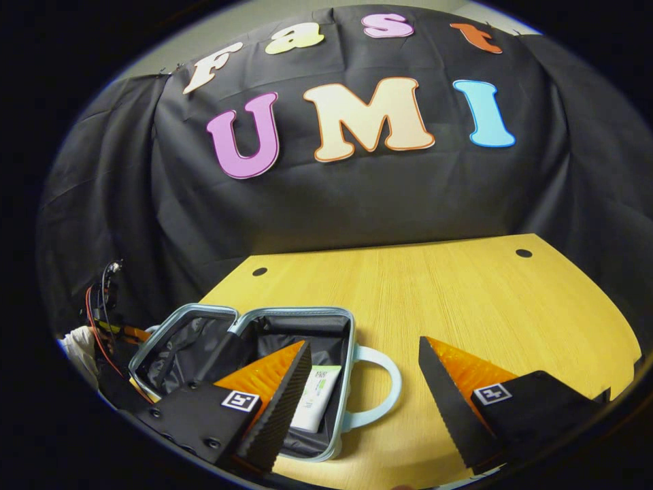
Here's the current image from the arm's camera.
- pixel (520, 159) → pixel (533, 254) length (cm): 37.8
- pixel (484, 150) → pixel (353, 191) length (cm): 46.5
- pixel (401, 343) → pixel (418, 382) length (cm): 9.8
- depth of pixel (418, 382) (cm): 25.6
